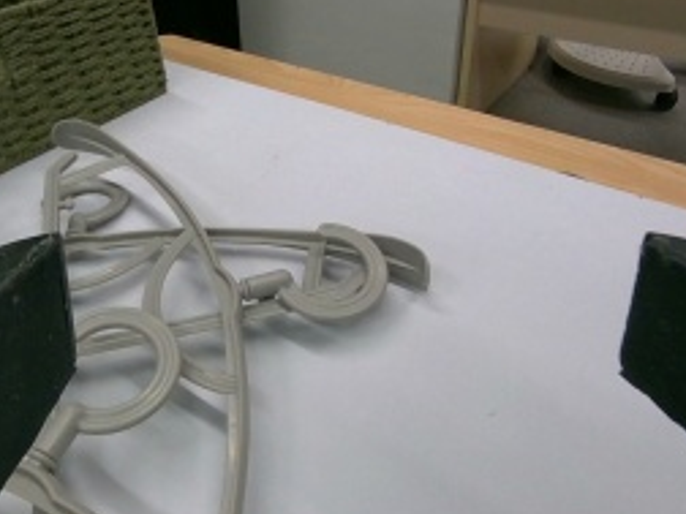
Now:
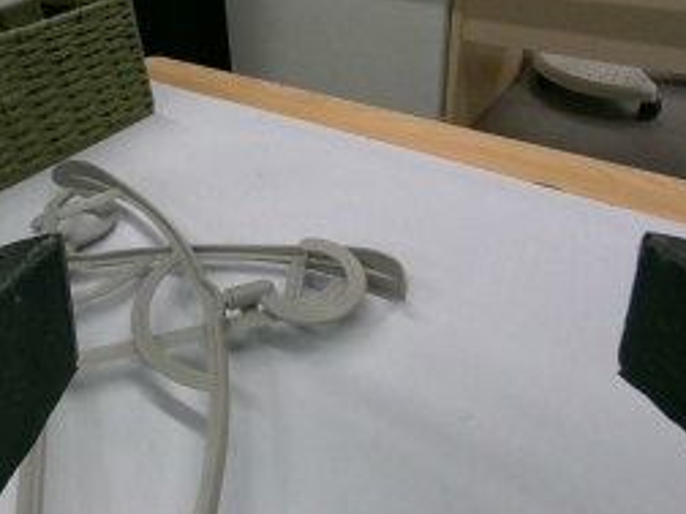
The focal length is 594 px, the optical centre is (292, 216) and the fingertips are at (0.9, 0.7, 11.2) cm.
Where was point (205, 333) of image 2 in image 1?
[220, 322]
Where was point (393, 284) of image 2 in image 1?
[414, 273]
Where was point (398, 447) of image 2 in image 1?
[420, 445]
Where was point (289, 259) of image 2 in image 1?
[307, 245]
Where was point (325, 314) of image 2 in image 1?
[345, 309]
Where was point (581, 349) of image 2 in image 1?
[607, 345]
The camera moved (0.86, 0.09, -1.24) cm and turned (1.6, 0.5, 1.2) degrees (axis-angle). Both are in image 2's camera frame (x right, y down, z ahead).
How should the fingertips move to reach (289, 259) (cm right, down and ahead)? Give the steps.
In image 1: (307, 245)
Lens distortion: small
Corrected for the turn = (307, 245) rotated by (-1.6, -0.5, -1.2) degrees = (303, 261)
Parallax in x = 303 - 289 = 14 px
Pixels from centre = 303 - 292 = 11 px
Depth = (focal length · move right - pixels from centre · move ahead) / parallax = (594 · 0.86 - 11 · (-1.24)) / 14 = (510.84 - (-13.64)) / 14 = 524.48 / 14 = 37.5 cm
Right of the camera = (x - centre x) · depth / focal length = (289 - 292) · 37.5 / 594 = -0.2 cm
Down from the camera = (y - centre y) · depth / focal length = (259 - 216) · 37.5 / 594 = 2.7 cm
Offset = (right, down, depth) - fingertips = (-0.2, 2.7, 37.5) - (0.9, 0.7, 11.2) = (-1.1, 2.0, 26.3) cm
Would the fingertips close on that exact spot? no
